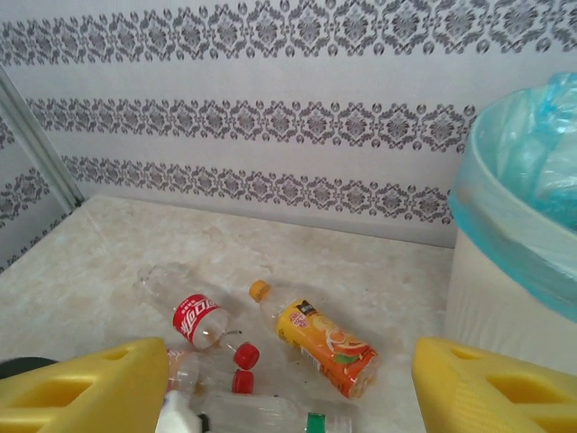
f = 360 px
From the camera's view, does putting your hand on the right side of the orange-label bottle @ x=320, y=343 and pushing move the orange-label bottle @ x=320, y=343 toward the red-label bottle @ x=194, y=316?
Answer:
Yes
Cutting the photo along a vertical line between the red-label bottle @ x=194, y=316 and the orange-label bottle @ x=320, y=343, which half, left or right, would the red-label bottle @ x=194, y=316 end up in?
Answer:
Left
